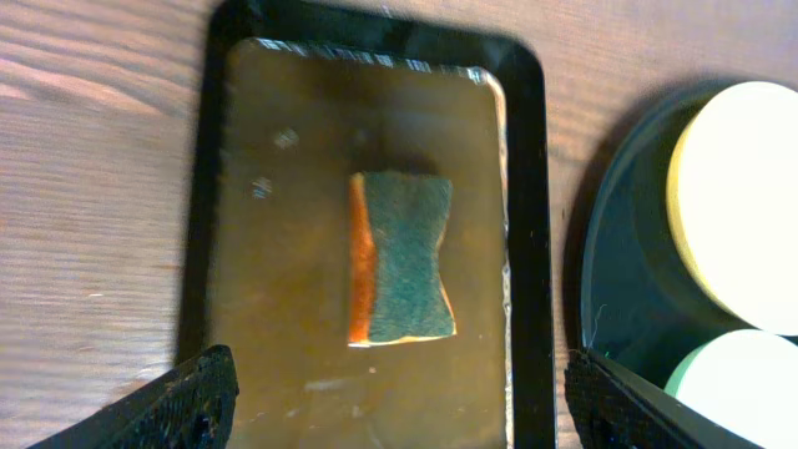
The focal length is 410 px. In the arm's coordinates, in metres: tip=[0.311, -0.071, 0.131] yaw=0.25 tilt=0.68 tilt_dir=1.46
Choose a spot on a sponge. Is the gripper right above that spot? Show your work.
Sponge: pixel (400, 201)
Spot straight below the gripper: (333, 326)
Offset right in the picture: about 0.029 m
Offset up in the picture: about 0.067 m
Picture right, in the arm's axes = (cos(yaw), sin(yaw)) = (cos(0.25), sin(0.25)) = (0.969, 0.247)
Picture up, in the arm's axes = (-sin(yaw), cos(yaw)) = (-0.247, 0.969)
Move = offset right * picture right + offset up * picture up = 0.029 * (0.969, 0.247) + 0.067 * (-0.247, 0.969) = (0.012, 0.072) m
Target = tip + move = (0.311, -0.071) + (0.012, 0.072) = (0.323, 0.001) m
Length of the move = sqrt(0.012^2 + 0.072^2) = 0.073 m
Lined up (within 0.02 m)? 0.073 >= 0.02, so no
